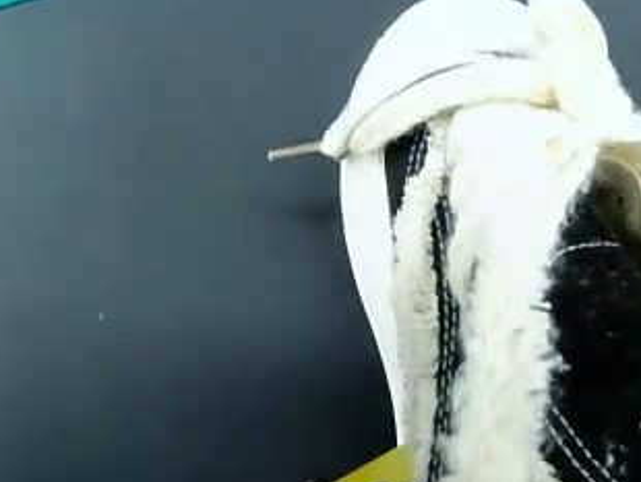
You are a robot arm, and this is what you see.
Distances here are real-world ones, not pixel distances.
* **pixel x=333, y=449 to pixel x=164, y=104 dist:** 21.1cm.
* **depth of pixel x=156, y=156:** 23.2cm.
* **more remote of pixel x=302, y=168 and pixel x=333, y=449:** Pixel x=302, y=168.
* **pixel x=234, y=121 distance from lens:** 23.6cm.
* **real distance pixel x=156, y=156 to pixel x=98, y=191:** 4.0cm.
* **real distance pixel x=162, y=193 to pixel x=302, y=168:** 7.6cm.
